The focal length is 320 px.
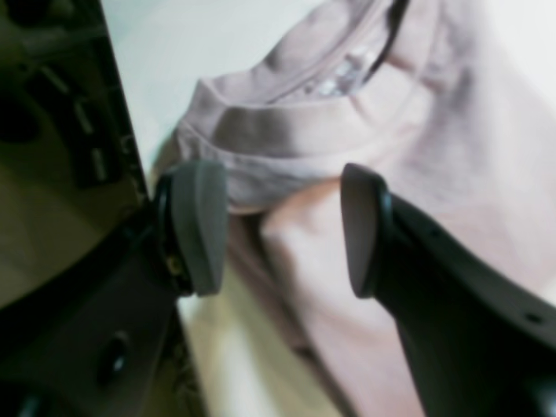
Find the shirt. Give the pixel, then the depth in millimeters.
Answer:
(432, 174), 191 millimeters

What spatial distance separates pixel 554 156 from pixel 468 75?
7.9 centimetres

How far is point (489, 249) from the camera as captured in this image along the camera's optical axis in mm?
191

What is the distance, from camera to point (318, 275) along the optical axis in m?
0.170

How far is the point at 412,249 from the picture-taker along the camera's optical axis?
0.073 meters

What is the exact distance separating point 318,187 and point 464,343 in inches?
4.71

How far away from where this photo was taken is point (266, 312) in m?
0.173

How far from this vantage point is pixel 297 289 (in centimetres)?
16.8

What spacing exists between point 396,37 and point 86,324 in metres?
0.219

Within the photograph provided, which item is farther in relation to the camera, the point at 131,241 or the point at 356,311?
the point at 356,311

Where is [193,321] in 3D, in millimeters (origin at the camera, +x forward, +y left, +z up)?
(169, 45, -60)

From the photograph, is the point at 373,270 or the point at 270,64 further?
the point at 270,64

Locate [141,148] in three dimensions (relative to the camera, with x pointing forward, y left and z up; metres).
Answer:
(0.180, 0.077, 0.034)

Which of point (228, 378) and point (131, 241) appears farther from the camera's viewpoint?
point (228, 378)

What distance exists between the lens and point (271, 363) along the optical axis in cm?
16.9

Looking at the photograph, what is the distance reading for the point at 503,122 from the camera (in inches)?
7.85

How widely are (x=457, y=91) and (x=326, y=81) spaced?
3.40 inches

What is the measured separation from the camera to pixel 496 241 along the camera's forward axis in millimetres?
192
